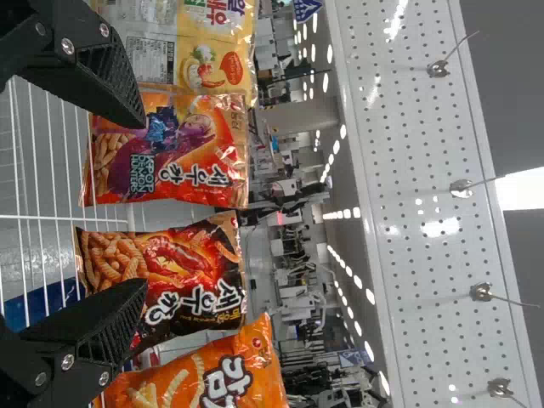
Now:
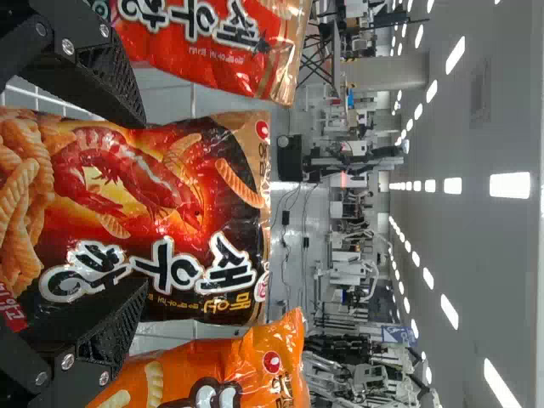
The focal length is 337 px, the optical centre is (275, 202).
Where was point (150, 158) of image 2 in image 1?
[184, 247]
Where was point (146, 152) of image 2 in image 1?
[181, 244]
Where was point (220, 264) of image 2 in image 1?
[223, 294]
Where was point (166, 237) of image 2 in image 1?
[199, 284]
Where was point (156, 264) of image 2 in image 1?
[194, 299]
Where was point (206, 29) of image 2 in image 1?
[203, 180]
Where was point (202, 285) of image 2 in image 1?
[216, 306]
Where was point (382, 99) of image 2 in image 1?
[304, 138]
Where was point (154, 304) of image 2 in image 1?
[191, 322]
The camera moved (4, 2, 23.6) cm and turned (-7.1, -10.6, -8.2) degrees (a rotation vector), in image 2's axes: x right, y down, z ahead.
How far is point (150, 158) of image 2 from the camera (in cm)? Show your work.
In image 1: (184, 247)
Lens distortion: small
Without the rotation = (184, 247) rotated by (7.1, 10.6, 8.2) degrees = (246, 196)
Parallax in x = 246 - 150 = 96 px
Pixels from centre = 246 - 275 = -29 px
Depth = (focal length · move right - pixels from centre · move ahead) / parallax = (337 · 4 - (-29) · 23.6) / 96 = (1348 - (-684.4)) / 96 = 2032.4 / 96 = 21.2 cm
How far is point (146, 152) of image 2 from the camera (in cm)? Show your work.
In image 1: (181, 244)
Lens distortion: small
Without the rotation = (181, 244) rotated by (7.1, 10.6, 8.2) degrees = (244, 192)
Parallax in x = 244 - 146 = 98 px
Pixels from centre = 244 - 275 = -31 px
Depth = (focal length · move right - pixels from centre · move ahead) / parallax = (337 · 4 - (-31) · 23.6) / 98 = (1348 - (-731.6)) / 98 = 2079.6 / 98 = 21.2 cm
